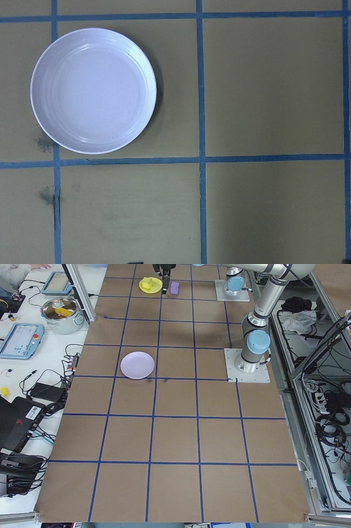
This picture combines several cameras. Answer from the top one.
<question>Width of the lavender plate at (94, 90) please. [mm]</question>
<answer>Looks like 198 mm.</answer>
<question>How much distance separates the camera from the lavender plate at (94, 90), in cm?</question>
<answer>52.7 cm.</answer>
